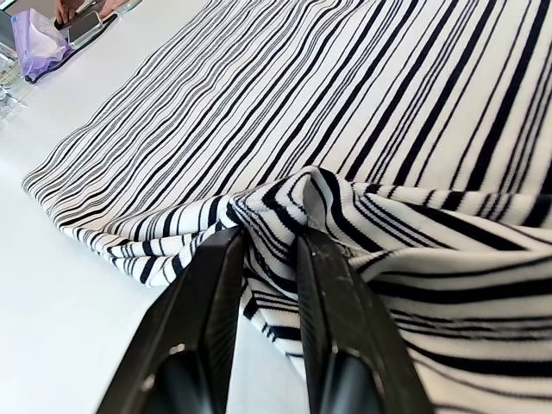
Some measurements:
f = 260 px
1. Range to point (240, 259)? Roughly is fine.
Roughly 3 inches from the viewpoint.
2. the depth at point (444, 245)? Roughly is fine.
That's 3 inches.
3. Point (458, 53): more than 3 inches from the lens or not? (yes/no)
Yes.
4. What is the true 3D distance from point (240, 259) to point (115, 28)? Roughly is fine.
Somewhere around 24 inches.
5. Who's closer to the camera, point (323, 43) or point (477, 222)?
It looks like point (477, 222) is nearer.
